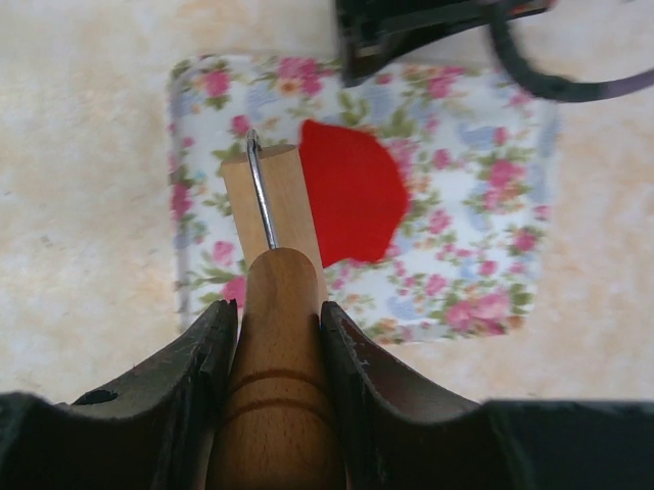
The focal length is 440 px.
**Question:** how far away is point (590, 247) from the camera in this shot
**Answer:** 42.2 cm.

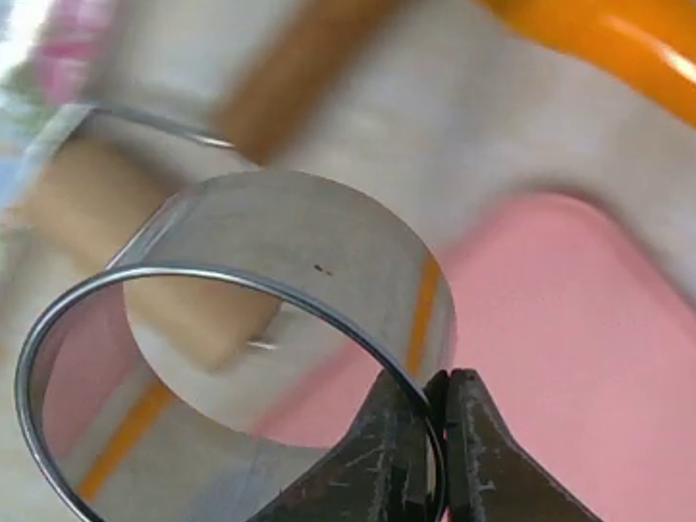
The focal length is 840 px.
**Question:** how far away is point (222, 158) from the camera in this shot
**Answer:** 33.2 cm.

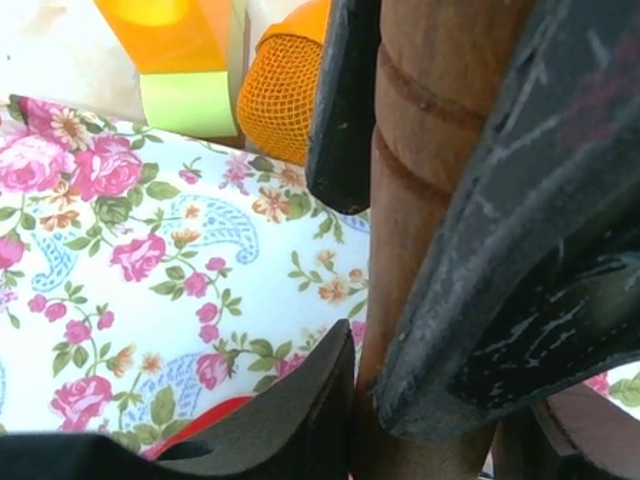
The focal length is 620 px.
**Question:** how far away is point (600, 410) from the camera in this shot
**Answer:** 8.4 cm.

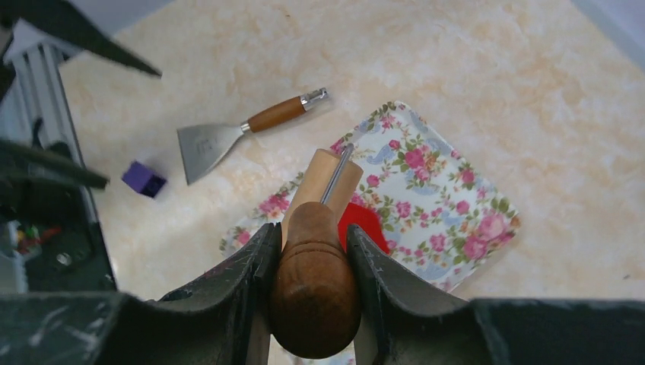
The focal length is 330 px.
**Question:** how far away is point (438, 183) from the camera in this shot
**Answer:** 39.0 cm.

